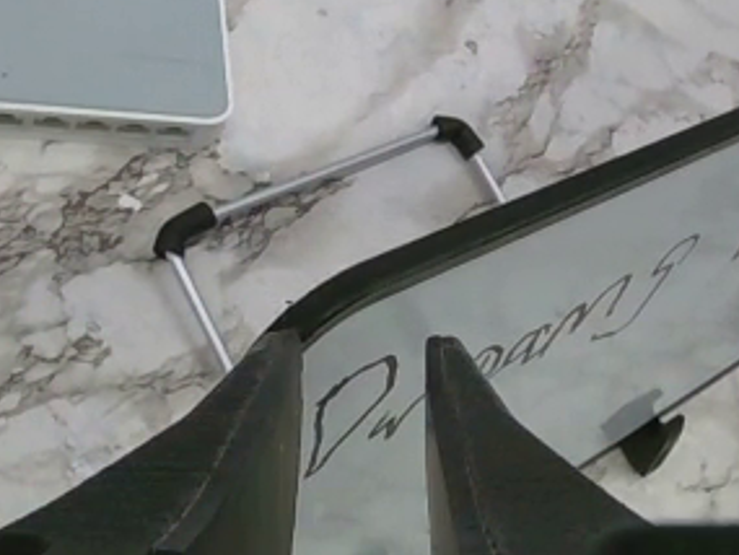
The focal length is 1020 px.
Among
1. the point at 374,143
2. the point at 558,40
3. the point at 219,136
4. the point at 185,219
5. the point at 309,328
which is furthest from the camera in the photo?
the point at 558,40

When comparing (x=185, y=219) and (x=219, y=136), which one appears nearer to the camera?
(x=185, y=219)

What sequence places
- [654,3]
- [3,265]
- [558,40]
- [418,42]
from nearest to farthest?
[3,265]
[418,42]
[558,40]
[654,3]

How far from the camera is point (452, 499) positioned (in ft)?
0.293

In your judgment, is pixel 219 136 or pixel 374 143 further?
pixel 374 143

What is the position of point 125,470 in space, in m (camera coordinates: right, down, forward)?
(-0.022, 0.018, 0.095)

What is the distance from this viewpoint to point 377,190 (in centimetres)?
42.4

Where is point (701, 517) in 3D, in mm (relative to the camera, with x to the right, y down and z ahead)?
(141, 102, 432)

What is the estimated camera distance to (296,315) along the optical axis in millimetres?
155

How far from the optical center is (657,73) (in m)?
0.519

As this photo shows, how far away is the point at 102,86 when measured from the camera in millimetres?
364

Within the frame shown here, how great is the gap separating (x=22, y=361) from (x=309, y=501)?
0.536 ft

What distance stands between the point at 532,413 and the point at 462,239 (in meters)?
0.121

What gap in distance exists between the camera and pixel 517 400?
0.257 m

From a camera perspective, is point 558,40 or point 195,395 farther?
point 558,40

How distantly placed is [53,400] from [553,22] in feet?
0.998

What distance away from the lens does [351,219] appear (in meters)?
0.413

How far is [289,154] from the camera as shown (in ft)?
1.350

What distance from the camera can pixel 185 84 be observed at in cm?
37.9

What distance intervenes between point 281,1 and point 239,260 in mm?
124

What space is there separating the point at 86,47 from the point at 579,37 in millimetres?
252

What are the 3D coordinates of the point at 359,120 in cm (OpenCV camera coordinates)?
(-0.4, -6.7, 43.1)

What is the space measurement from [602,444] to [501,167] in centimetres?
14.0
